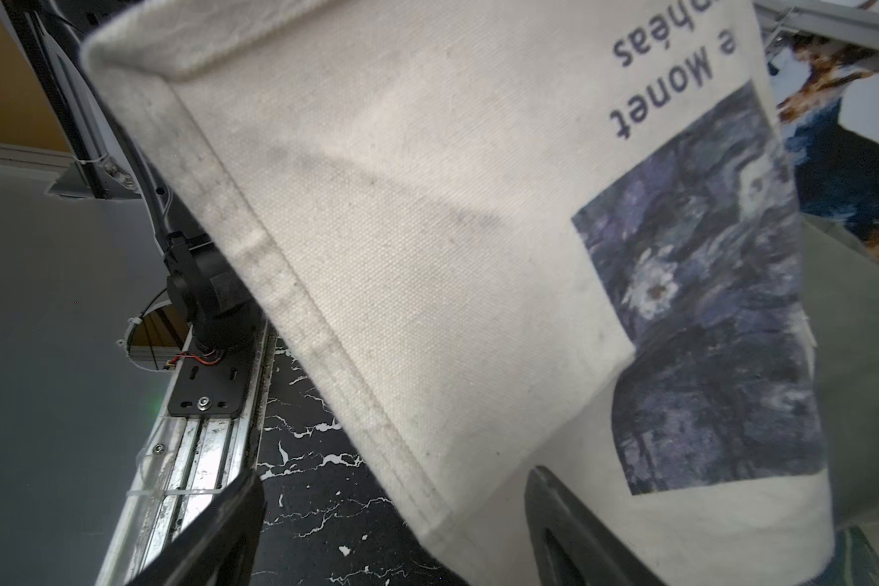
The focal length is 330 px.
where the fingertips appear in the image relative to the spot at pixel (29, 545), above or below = above
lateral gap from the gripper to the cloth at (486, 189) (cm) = 3.1 to the right
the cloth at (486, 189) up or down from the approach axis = up
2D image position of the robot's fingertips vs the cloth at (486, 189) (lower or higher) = lower
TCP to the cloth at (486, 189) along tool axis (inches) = 2.3
